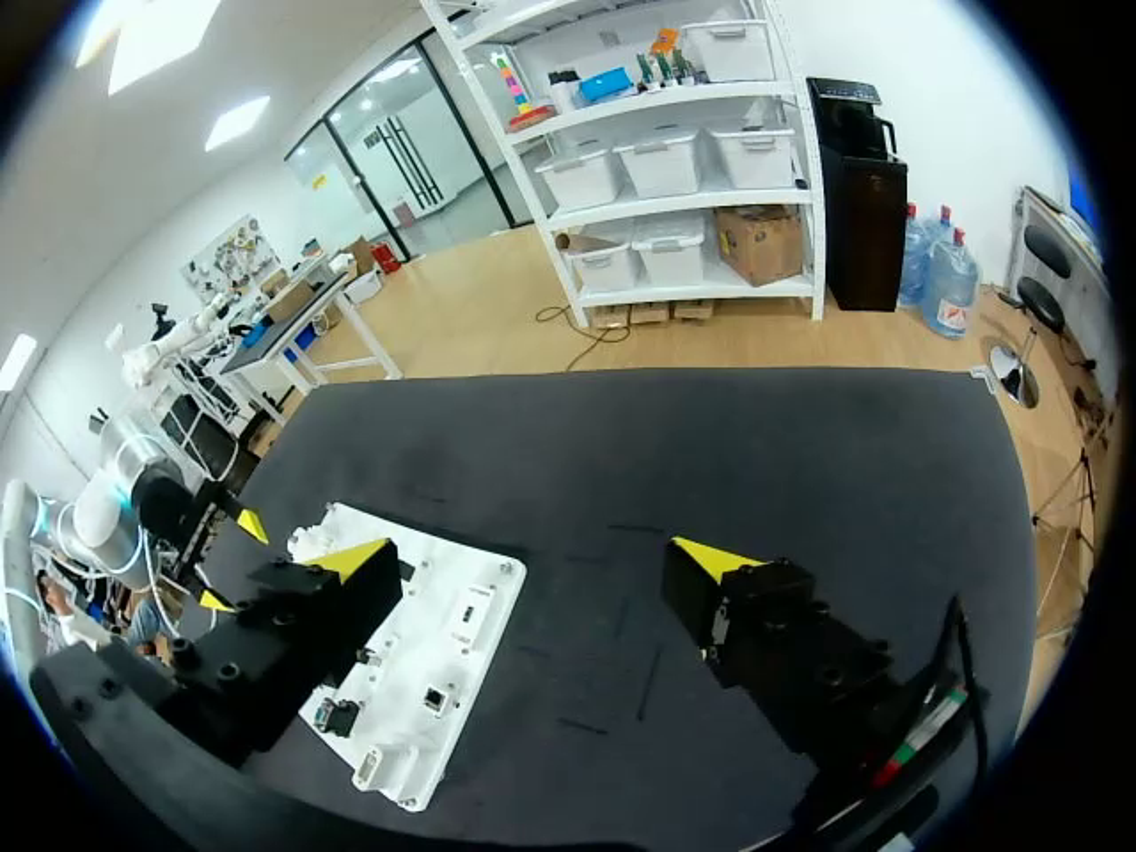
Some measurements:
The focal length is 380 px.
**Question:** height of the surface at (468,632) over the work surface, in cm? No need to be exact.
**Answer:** 3

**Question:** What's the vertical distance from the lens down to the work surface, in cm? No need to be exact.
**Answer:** 27

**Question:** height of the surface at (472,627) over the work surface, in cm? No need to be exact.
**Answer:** 3

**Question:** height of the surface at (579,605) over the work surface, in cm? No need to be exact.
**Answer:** 0

